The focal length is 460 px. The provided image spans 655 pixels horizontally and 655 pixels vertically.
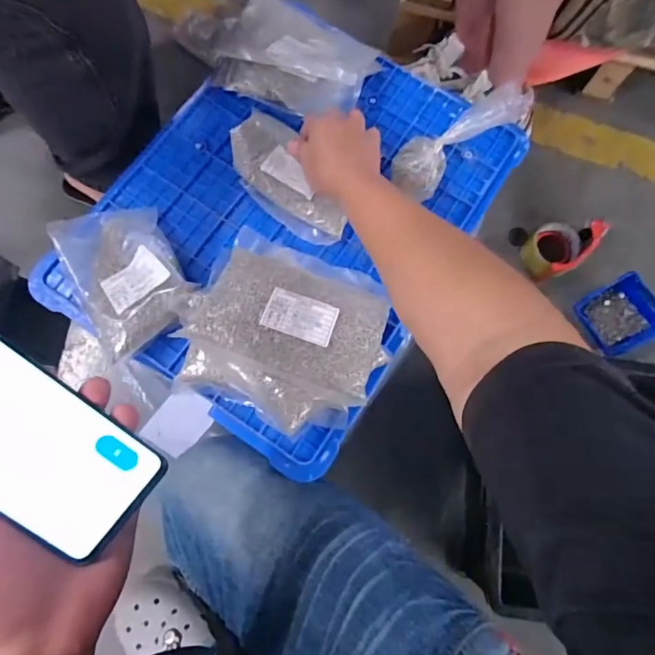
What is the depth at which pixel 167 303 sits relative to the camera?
1.616 ft

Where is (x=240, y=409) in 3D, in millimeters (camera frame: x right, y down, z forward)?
(-95, 90, 505)

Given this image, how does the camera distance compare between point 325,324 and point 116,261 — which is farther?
point 116,261

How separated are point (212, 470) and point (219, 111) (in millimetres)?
446

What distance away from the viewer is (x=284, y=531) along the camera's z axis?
45.7 centimetres

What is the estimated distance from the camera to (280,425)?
1.469 ft

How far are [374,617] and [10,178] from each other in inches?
38.25

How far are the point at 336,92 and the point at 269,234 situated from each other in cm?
19.8

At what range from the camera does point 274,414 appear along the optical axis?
44.9 cm

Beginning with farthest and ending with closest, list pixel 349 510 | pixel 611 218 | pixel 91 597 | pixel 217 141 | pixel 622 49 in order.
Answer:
pixel 611 218
pixel 622 49
pixel 217 141
pixel 349 510
pixel 91 597

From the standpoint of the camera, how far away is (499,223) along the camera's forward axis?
0.871m

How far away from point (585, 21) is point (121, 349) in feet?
2.720

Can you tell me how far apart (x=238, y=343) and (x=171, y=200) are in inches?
9.26

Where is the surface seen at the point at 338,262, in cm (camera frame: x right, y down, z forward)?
(1.4, -7.9, 56.1)

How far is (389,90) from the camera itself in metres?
0.617

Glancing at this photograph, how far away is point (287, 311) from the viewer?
460 mm

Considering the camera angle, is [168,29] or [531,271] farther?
[168,29]

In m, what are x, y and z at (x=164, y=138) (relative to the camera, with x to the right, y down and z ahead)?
(-0.208, -0.242, 0.587)

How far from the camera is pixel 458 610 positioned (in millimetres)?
439

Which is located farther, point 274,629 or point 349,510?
point 349,510

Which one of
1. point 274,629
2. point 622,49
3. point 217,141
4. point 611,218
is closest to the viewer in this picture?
point 274,629

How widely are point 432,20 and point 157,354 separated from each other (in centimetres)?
85.5

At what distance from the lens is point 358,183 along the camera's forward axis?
1.507 feet
